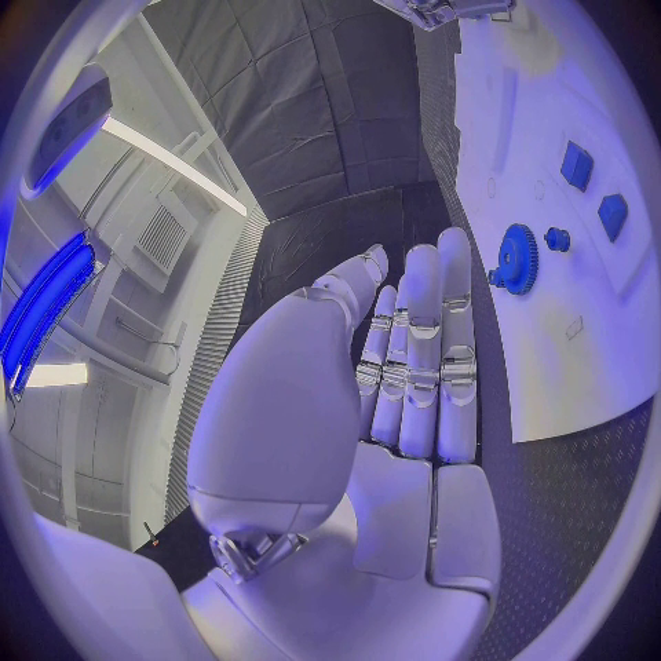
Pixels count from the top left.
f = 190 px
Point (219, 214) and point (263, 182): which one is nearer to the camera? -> Point (263, 182).
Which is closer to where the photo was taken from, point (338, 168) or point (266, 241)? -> Point (338, 168).
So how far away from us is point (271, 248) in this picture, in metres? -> 1.21 m.
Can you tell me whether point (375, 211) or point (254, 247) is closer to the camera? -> Point (375, 211).
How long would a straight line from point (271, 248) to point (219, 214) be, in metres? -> 1.41 m.
